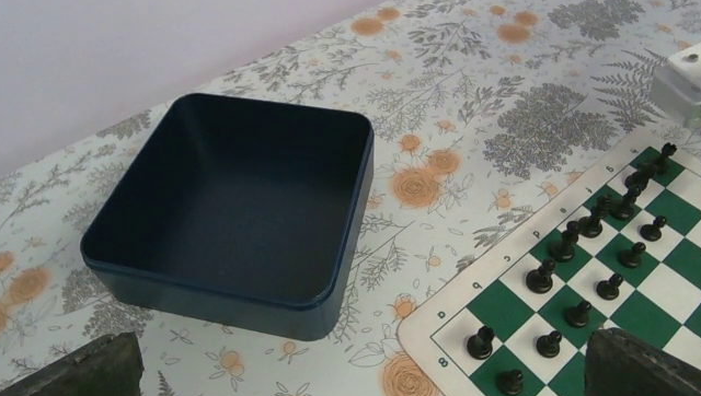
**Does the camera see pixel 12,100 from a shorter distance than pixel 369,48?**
Yes

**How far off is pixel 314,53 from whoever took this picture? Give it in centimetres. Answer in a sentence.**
Its depth is about 56.1 centimetres.

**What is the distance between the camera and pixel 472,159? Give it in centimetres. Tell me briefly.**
45.0 centimetres from the camera.

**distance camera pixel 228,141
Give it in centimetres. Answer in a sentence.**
Its depth is about 45.3 centimetres.

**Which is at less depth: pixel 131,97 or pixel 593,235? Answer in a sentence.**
Pixel 593,235 is closer.

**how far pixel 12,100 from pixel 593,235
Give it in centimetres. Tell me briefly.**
Somewhere around 52.9 centimetres.

